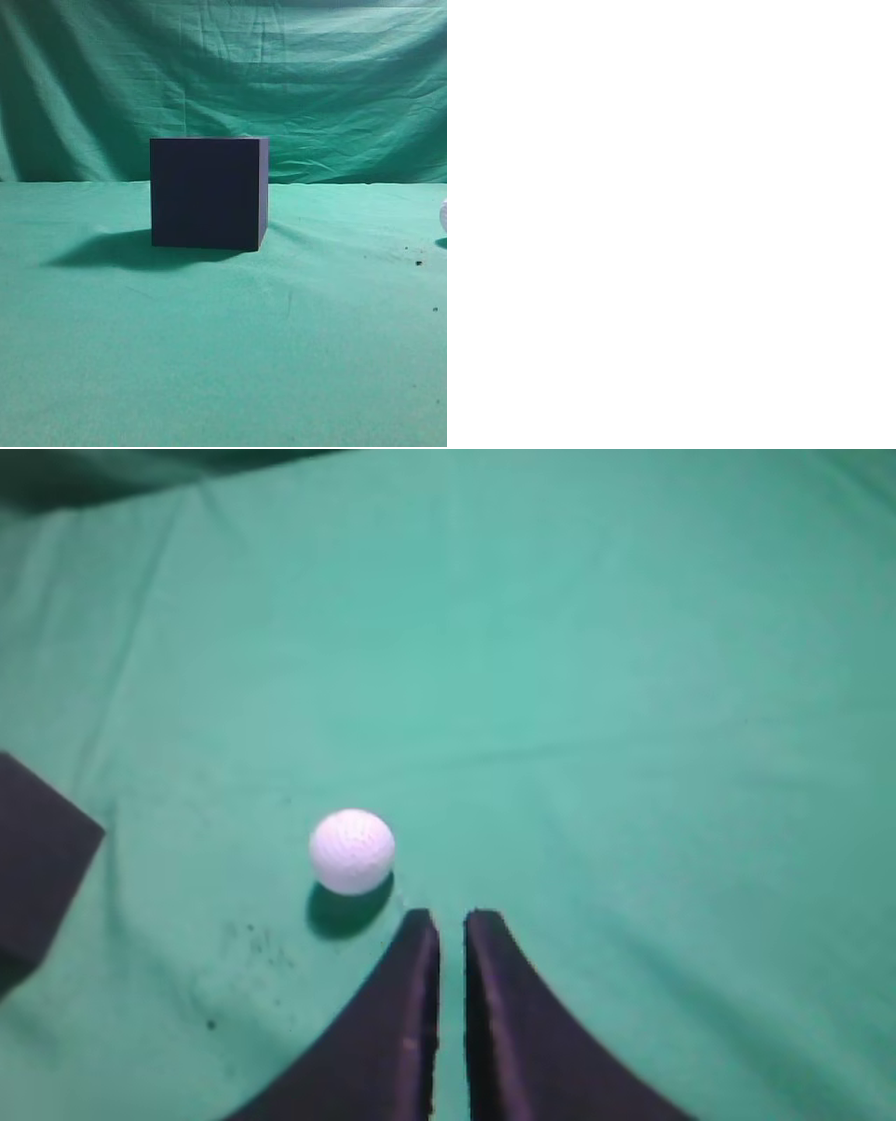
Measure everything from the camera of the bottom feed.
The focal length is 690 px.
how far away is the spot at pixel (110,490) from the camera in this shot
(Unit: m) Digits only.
0.599
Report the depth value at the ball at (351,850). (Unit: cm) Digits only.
30.0
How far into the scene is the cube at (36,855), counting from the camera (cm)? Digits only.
33.7
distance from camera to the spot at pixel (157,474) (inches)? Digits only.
23.2
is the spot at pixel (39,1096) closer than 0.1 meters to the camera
no
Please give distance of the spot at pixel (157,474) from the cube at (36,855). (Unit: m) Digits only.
0.387
